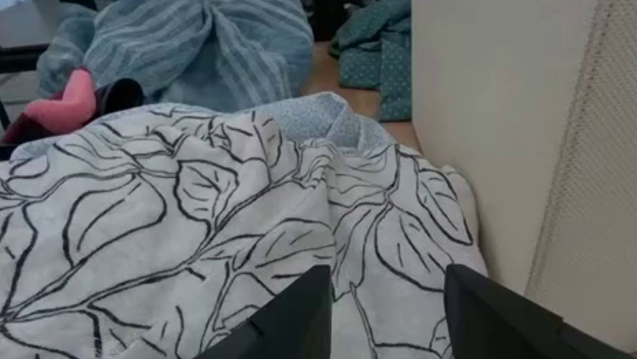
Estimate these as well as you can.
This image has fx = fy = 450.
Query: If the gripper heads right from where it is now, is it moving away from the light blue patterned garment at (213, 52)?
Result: yes
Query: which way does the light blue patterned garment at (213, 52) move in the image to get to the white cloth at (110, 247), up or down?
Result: down
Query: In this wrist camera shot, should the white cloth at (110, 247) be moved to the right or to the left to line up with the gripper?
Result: right
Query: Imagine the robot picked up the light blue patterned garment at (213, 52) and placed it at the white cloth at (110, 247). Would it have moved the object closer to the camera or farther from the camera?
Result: closer
